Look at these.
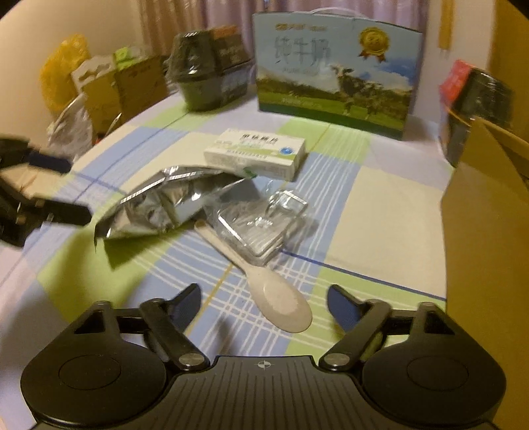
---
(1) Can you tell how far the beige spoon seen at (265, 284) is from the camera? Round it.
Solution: roughly 0.19 m
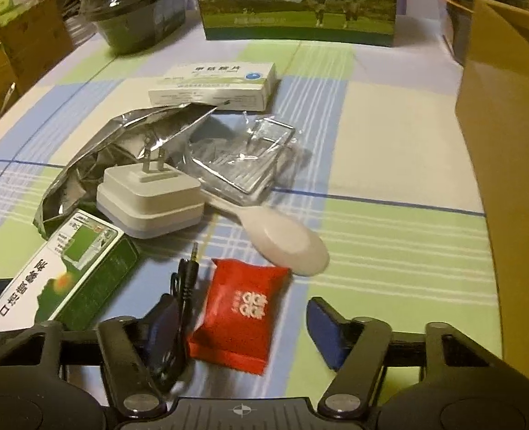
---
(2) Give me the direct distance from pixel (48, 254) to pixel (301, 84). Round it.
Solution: roughly 0.29 m
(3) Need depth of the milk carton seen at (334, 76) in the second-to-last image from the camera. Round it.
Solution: roughly 0.33 m
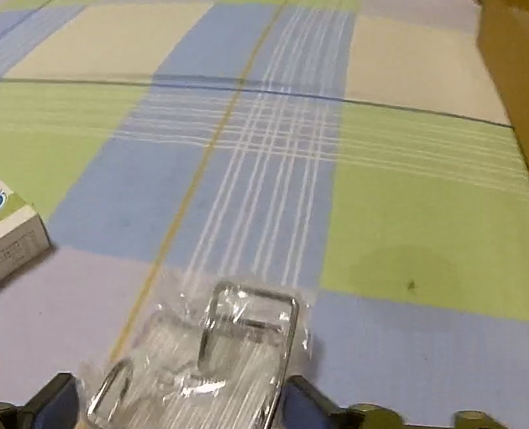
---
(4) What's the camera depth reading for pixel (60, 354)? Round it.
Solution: roughly 0.19 m
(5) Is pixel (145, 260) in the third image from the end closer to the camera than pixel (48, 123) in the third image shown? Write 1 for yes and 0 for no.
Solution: 1
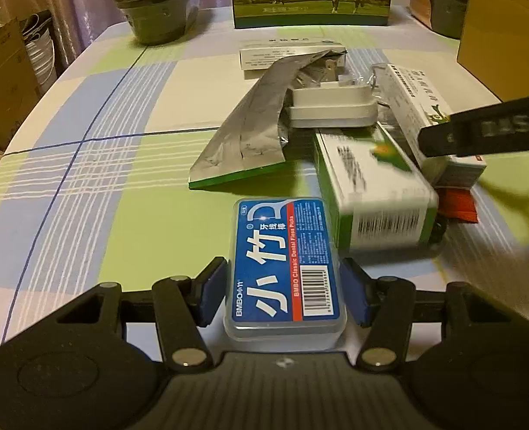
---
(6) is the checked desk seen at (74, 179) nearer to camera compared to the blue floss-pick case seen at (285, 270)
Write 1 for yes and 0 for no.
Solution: 0
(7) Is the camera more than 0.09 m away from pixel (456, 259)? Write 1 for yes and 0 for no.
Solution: 1
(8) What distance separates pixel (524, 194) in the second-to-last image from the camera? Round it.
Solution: roughly 0.27 m
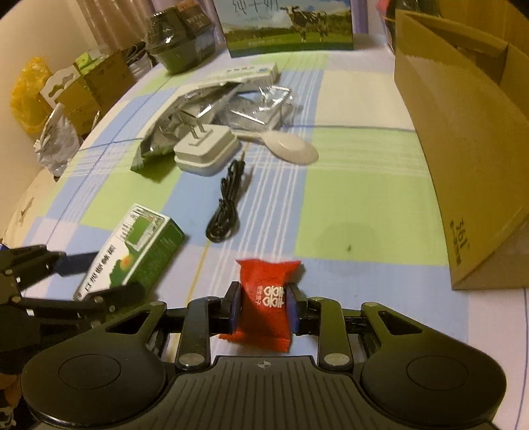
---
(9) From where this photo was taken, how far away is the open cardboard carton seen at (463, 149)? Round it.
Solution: roughly 0.13 m
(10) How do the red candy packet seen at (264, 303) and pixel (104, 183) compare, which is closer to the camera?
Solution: the red candy packet seen at (264, 303)
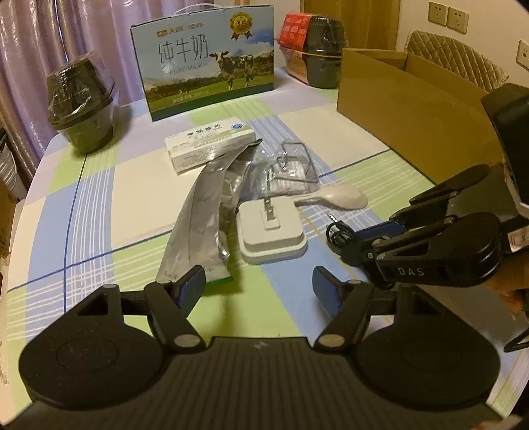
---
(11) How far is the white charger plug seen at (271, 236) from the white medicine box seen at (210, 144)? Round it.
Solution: roughly 0.16 m
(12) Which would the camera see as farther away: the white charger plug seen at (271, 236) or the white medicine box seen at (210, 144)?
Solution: the white medicine box
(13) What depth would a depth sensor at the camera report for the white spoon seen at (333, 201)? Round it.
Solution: roughly 0.26 m
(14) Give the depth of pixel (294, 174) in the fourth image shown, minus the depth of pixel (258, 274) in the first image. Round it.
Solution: 0.05 m
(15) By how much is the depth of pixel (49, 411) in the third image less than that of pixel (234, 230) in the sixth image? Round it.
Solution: 0.16 m
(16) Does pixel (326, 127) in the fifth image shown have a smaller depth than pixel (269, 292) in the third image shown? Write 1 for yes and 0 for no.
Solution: 0
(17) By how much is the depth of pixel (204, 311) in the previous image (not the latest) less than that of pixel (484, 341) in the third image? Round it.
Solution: 0.11 m
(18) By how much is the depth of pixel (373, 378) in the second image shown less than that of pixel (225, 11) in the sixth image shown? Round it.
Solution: 0.27 m
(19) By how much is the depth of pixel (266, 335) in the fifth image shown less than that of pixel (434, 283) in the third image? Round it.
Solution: 0.09 m
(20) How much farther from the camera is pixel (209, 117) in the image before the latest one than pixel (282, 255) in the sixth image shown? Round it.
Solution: 0.07 m
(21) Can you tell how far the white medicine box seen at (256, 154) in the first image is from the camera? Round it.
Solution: roughly 0.29 m
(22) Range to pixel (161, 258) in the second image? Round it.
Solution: roughly 0.23 m
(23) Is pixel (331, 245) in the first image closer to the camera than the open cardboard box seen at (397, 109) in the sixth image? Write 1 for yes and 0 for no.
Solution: 1
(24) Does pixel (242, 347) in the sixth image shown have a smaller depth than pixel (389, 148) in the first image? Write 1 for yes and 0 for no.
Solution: 1
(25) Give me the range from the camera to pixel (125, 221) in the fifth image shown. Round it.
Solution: roughly 0.20 m
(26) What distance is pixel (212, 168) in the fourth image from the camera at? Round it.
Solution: roughly 0.23 m
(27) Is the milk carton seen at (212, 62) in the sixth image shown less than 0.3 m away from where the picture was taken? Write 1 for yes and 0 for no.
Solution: 0
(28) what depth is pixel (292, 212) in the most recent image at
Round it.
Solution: roughly 0.23 m
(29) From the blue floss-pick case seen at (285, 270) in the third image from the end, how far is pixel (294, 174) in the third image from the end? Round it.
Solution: roughly 0.11 m
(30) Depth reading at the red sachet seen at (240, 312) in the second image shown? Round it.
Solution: roughly 0.18 m
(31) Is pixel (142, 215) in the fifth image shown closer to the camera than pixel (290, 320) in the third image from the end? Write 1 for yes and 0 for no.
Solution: 0
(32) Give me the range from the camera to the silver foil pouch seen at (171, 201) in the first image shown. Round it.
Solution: roughly 0.23 m
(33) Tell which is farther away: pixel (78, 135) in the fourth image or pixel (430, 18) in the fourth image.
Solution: pixel (430, 18) in the fourth image
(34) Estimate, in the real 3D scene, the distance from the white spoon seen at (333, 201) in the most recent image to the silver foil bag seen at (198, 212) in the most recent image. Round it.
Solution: roughly 0.14 m
